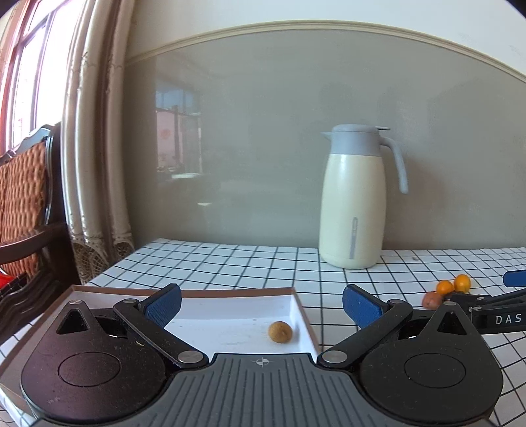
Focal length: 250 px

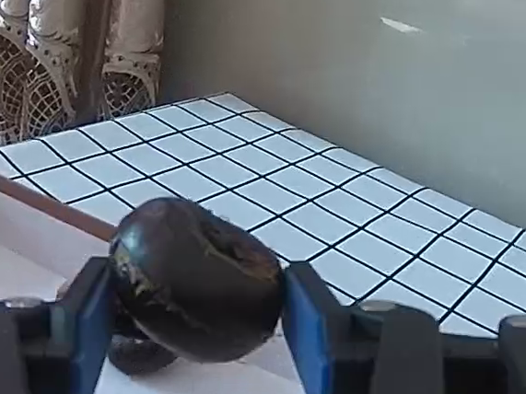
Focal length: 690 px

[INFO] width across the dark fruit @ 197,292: 36mm.
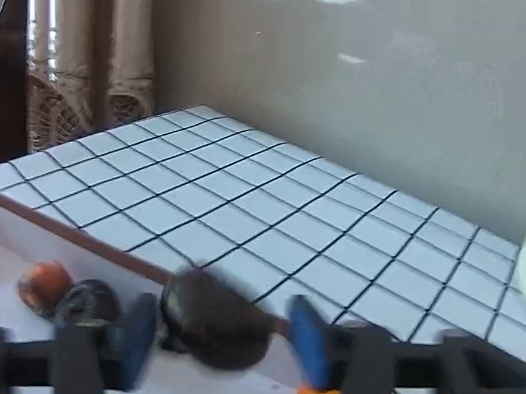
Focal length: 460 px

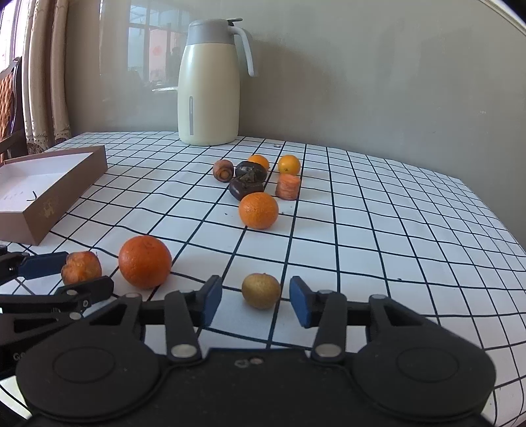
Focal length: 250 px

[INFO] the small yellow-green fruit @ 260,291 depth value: 162mm.
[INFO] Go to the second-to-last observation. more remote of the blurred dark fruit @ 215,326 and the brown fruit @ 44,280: The brown fruit.
